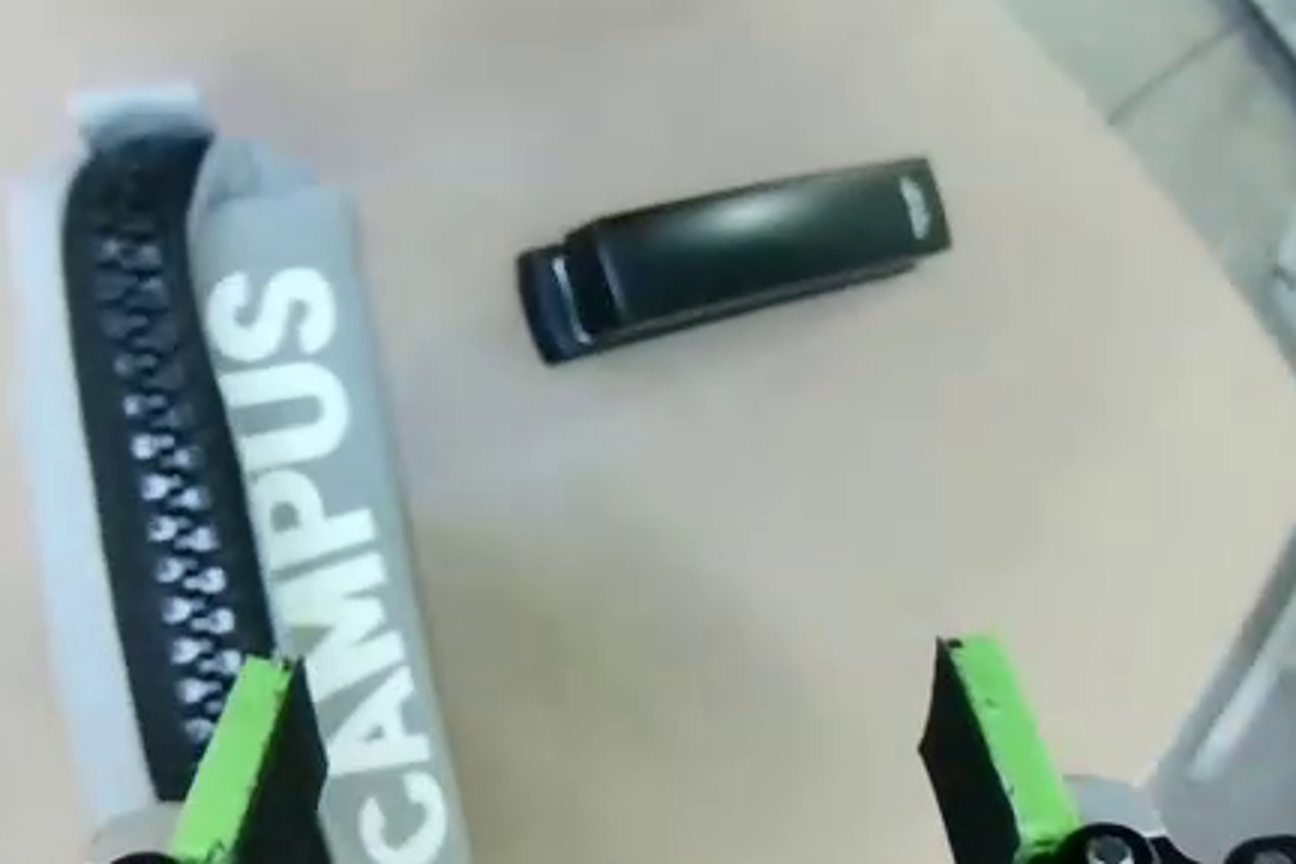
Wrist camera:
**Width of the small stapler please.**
About 3.0 cm, judging by the image.

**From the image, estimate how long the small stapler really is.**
close to 12.0 cm

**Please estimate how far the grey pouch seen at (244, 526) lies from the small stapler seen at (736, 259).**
About 13.4 cm, straight-line.

